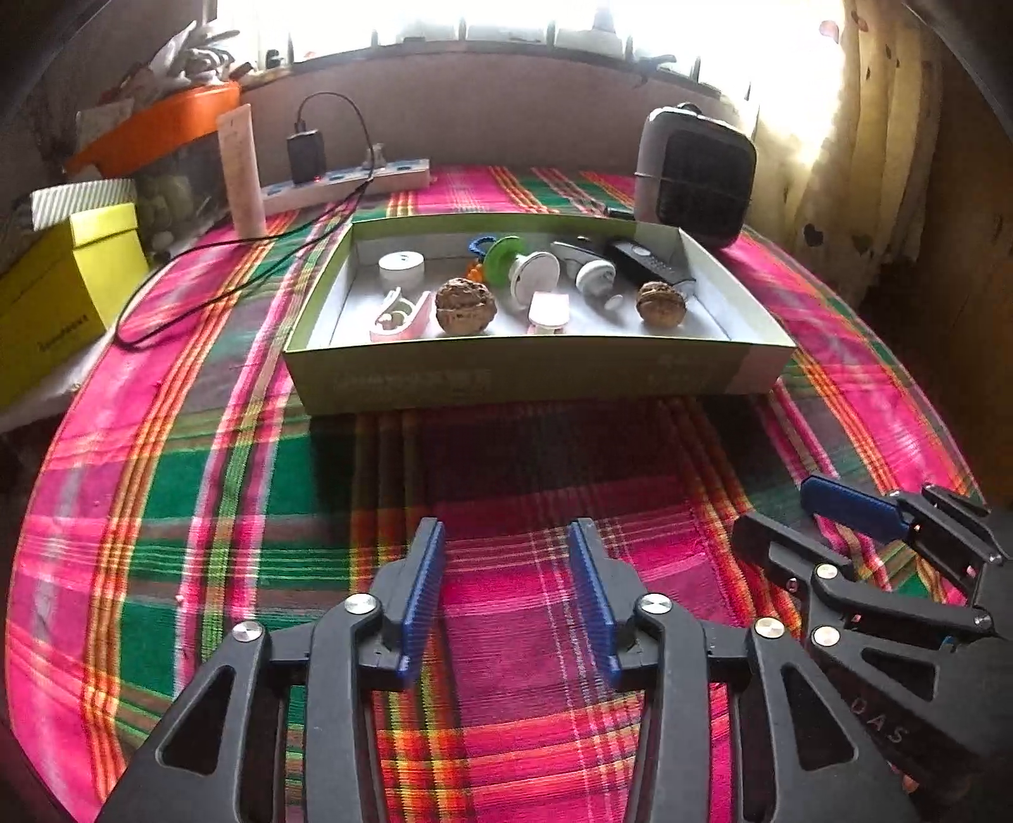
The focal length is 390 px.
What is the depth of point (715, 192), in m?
0.268
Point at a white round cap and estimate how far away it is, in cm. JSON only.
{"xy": [401, 264], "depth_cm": 20.6}
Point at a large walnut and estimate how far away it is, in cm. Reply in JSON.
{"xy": [466, 307], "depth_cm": 17.4}
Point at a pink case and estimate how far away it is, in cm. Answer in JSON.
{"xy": [548, 310], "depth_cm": 17.0}
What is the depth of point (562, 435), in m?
0.159
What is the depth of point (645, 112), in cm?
46.8
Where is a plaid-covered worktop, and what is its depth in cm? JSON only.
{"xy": [520, 456], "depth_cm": 15.1}
